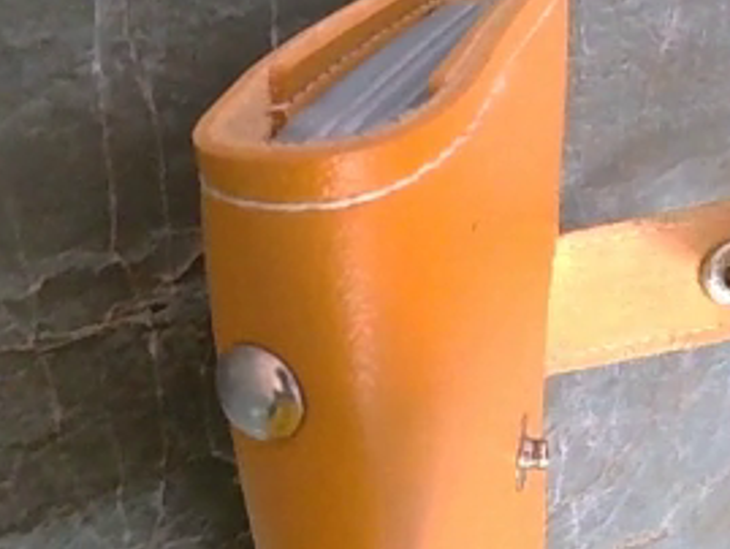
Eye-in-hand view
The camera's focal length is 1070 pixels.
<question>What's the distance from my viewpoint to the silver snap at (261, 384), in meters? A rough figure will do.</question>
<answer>The silver snap at (261, 384) sits about 0.07m away.</answer>
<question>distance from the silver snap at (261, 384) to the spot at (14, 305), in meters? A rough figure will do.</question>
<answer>My estimate is 0.04m.</answer>
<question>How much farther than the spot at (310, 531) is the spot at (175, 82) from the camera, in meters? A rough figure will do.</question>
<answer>Estimated 0.03m.</answer>
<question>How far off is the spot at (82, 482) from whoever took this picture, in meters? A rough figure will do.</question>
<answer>Estimated at 0.11m.</answer>
